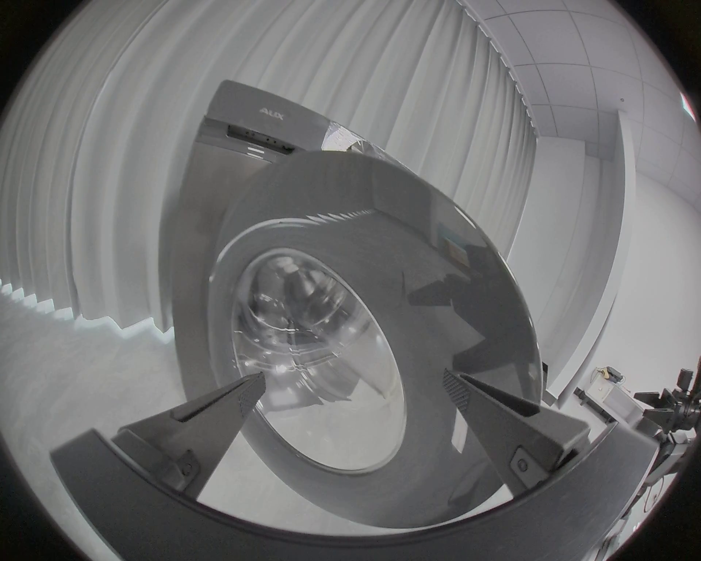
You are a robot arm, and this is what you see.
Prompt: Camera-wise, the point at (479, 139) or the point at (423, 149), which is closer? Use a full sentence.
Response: Between the point at (479, 139) and the point at (423, 149), the one that comes first in depth is the point at (423, 149).

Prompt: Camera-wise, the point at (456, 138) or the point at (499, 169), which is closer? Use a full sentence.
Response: Between the point at (456, 138) and the point at (499, 169), the one that comes first in depth is the point at (456, 138).

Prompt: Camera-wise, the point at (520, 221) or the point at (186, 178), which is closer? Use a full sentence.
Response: Between the point at (520, 221) and the point at (186, 178), the one that comes first in depth is the point at (186, 178).

